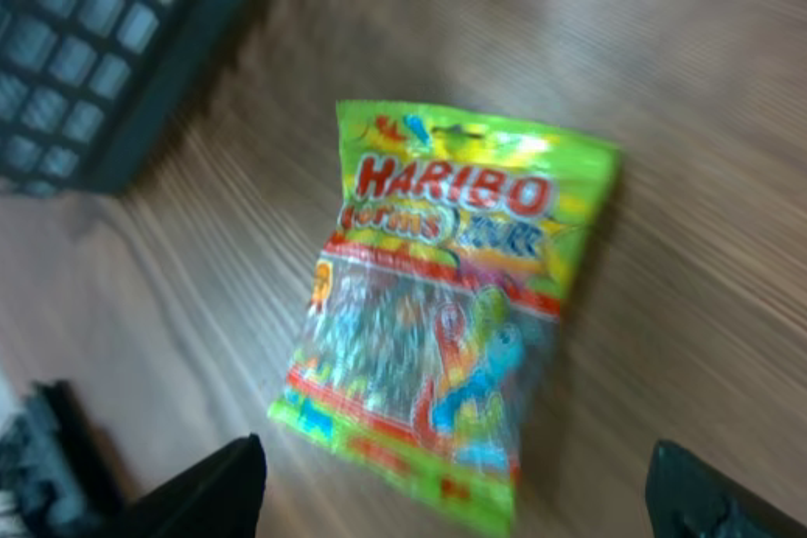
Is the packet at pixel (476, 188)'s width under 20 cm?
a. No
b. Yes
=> b.
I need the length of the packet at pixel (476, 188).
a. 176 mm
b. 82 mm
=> a.
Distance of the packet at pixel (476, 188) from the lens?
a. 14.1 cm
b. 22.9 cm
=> b.
